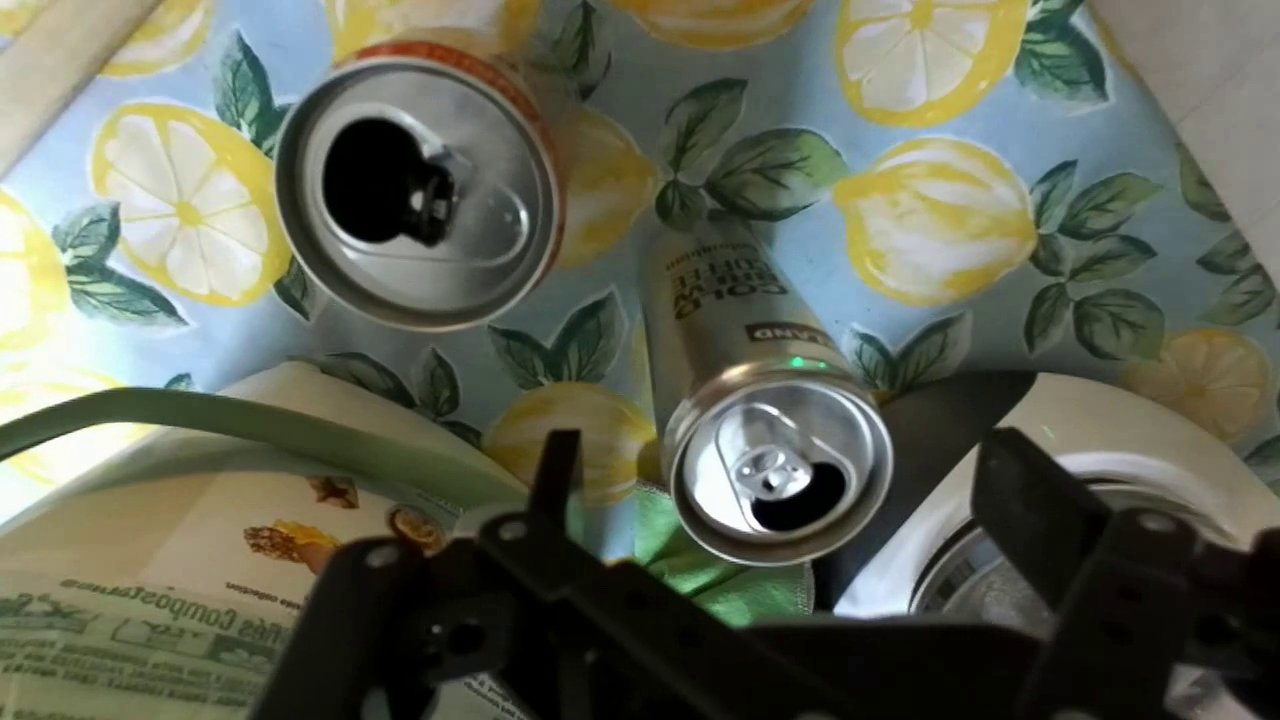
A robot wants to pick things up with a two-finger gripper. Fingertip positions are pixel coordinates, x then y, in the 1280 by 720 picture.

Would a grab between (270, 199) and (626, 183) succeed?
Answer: Yes

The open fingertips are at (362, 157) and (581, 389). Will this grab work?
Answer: No

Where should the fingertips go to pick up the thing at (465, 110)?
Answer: [[304, 38], [571, 283]]

